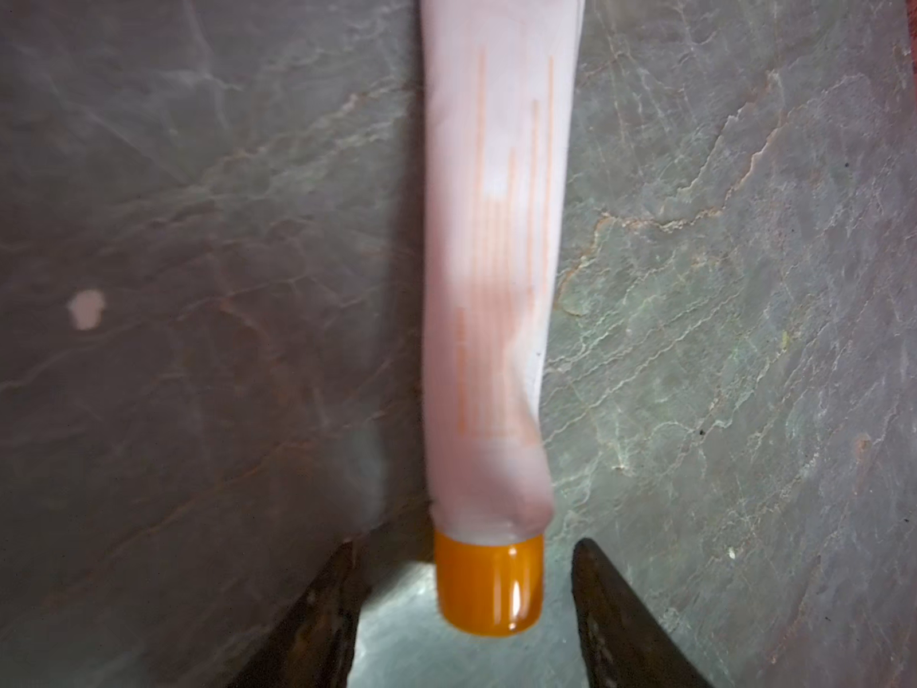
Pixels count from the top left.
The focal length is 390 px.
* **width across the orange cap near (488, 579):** 2.5 centimetres
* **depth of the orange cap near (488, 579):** 8.7 centimetres
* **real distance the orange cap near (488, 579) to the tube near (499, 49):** 11.9 centimetres
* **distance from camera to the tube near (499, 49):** 9.7 centimetres
